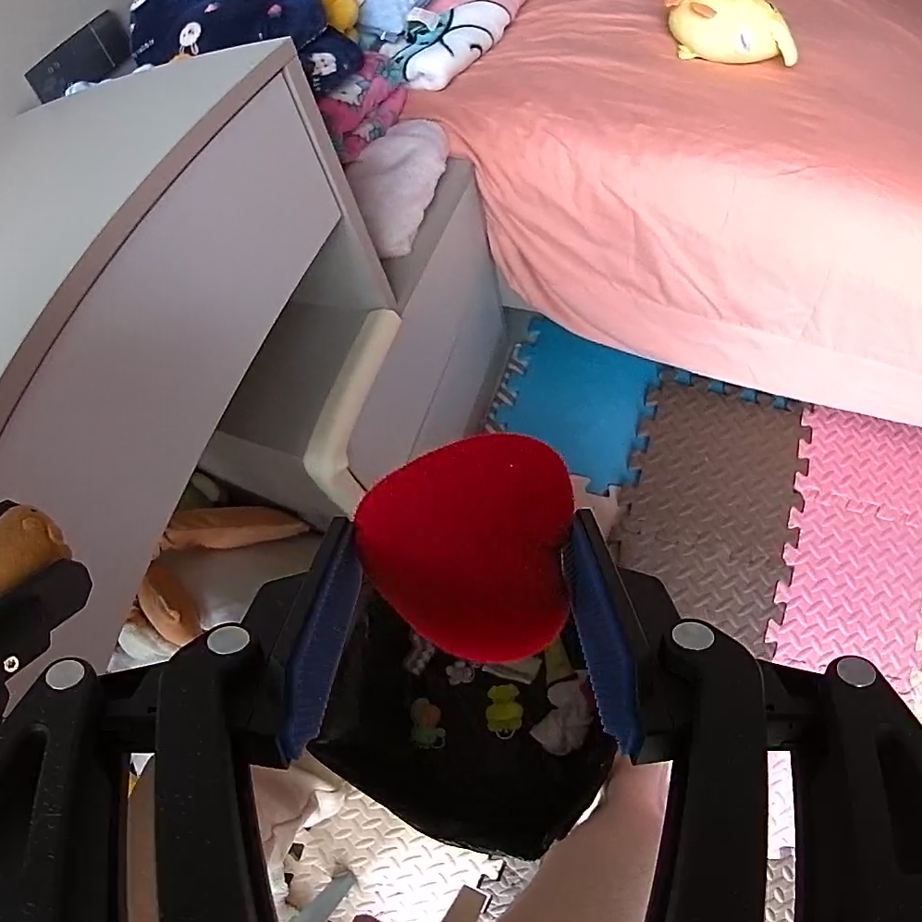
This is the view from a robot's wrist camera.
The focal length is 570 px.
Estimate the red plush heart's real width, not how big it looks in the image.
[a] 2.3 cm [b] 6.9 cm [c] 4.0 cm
c
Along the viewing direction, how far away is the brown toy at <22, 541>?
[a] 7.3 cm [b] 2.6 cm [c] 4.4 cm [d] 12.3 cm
d
